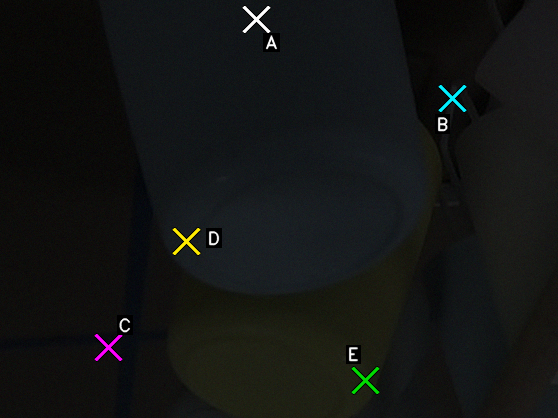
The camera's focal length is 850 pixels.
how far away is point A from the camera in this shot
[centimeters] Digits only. 17.0
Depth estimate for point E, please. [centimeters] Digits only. 22.5
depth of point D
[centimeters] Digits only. 17.6
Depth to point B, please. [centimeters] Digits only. 37.5
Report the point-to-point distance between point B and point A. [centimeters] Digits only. 22.1
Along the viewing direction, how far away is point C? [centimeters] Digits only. 49.7
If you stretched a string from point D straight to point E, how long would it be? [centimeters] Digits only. 7.5
